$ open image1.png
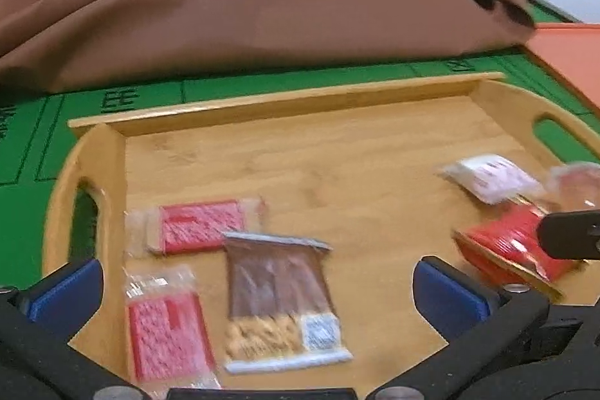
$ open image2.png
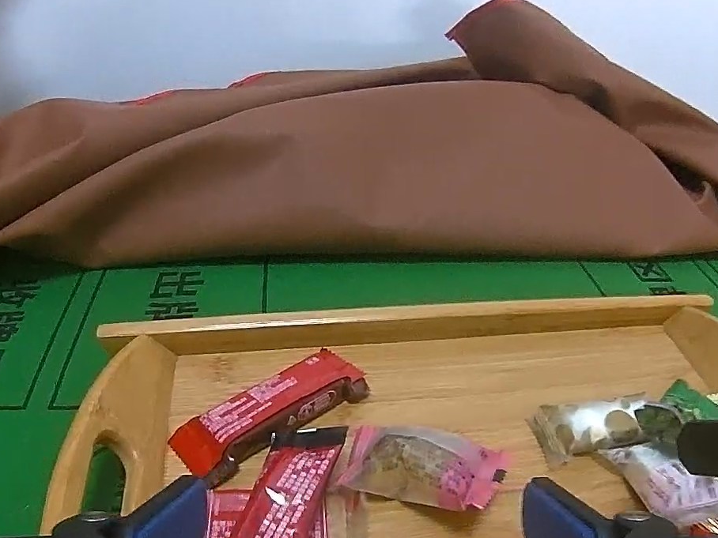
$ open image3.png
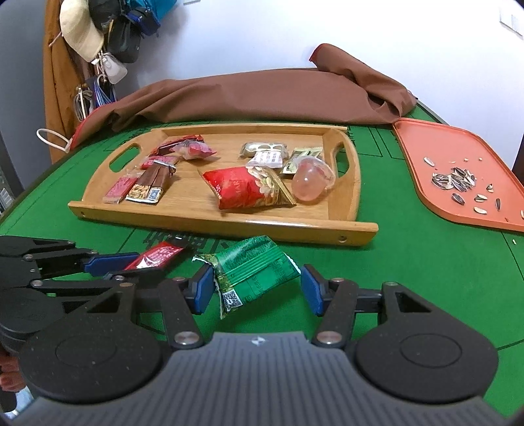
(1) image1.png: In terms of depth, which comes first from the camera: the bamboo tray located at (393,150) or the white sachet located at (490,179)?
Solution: Measured from the camera, the closer of the bamboo tray located at (393,150) and the white sachet located at (490,179) is the white sachet.
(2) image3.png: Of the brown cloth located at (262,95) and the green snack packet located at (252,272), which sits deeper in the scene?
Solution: Between the brown cloth located at (262,95) and the green snack packet located at (252,272), the more distant from the lens is the brown cloth.
